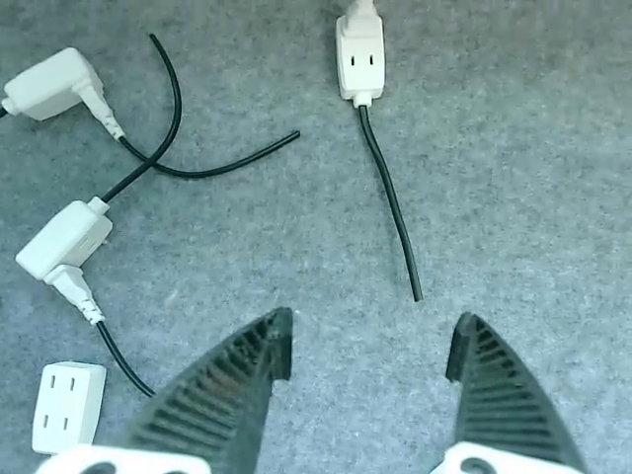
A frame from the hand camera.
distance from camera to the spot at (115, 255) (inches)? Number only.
11.4

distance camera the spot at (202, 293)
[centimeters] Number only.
28.8

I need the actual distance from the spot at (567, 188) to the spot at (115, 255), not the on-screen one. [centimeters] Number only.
30.3

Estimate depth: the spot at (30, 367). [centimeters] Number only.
27.8

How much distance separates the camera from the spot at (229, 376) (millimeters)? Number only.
98

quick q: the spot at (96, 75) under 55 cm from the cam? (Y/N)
Y

